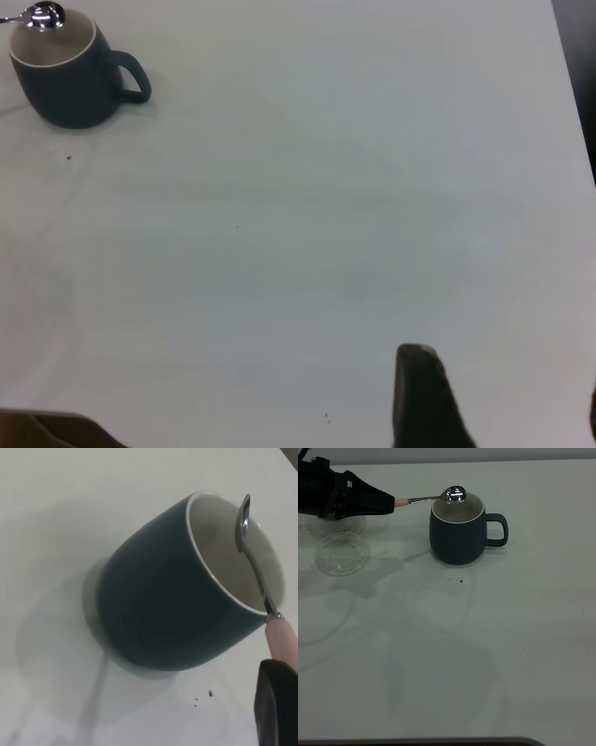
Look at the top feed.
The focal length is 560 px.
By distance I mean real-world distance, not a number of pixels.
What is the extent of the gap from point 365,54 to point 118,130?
27.9 cm

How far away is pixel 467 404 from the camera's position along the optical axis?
459 mm

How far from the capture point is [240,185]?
555 mm

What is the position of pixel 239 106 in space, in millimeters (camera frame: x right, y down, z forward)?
(-57, -129, 600)

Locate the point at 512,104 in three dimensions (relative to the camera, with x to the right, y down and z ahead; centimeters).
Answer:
(23.0, -13.1, 59.9)

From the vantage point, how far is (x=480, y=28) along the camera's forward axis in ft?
2.133

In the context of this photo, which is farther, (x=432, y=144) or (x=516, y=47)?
(x=516, y=47)

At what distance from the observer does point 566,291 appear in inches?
19.75

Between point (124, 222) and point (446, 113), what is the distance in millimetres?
344

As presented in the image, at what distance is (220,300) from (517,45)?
435 millimetres

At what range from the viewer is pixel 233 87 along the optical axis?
613mm

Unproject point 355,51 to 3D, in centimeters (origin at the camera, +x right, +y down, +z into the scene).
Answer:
(7.0, -19.7, 63.5)

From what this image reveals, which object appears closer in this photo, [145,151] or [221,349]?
[221,349]

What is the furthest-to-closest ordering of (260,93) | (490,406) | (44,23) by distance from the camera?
1. (260,93)
2. (44,23)
3. (490,406)

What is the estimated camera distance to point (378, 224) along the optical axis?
0.534 metres

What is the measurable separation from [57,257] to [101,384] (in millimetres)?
129

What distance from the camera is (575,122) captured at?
588 mm

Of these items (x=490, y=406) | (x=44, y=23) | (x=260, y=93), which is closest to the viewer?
(x=490, y=406)

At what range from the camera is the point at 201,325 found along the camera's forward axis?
49.0cm

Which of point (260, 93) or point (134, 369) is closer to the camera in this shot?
point (134, 369)

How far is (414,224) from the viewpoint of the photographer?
1.752 ft

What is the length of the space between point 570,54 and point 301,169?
62.6 centimetres

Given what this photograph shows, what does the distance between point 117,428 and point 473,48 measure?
1.726 feet
